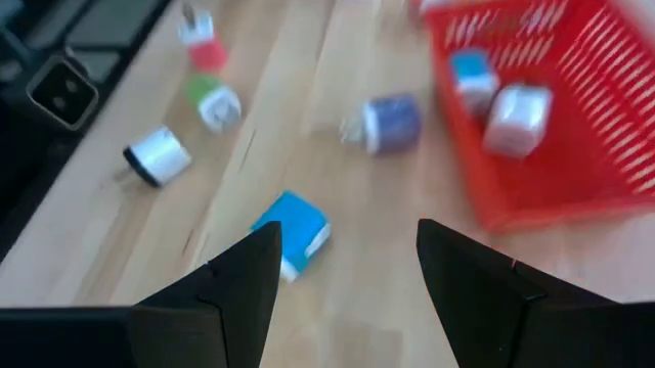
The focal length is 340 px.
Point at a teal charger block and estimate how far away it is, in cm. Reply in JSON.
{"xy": [301, 218], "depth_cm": 18.2}
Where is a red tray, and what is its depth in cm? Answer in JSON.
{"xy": [565, 45], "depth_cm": 23.1}
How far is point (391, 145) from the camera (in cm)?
22.1
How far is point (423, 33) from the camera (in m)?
0.29
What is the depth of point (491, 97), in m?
0.21
